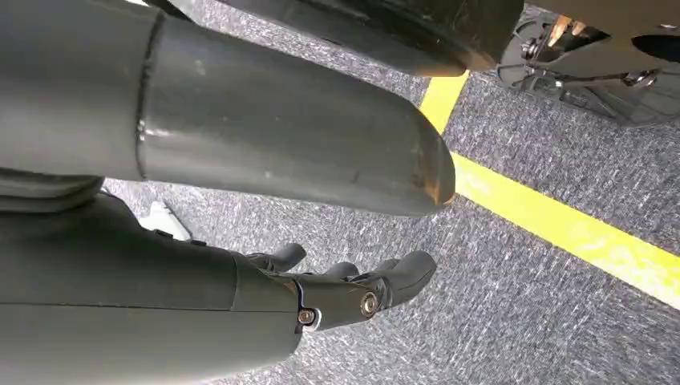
Point (490, 20) lies at roughly 8.2 centimeters from the camera.
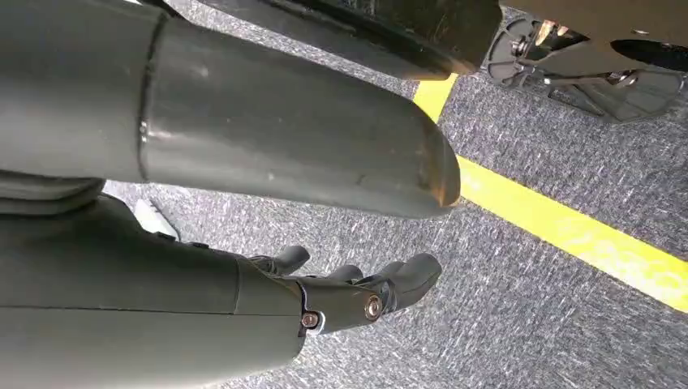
Point (230, 217) lies at roughly 107.4 centimeters from the camera.
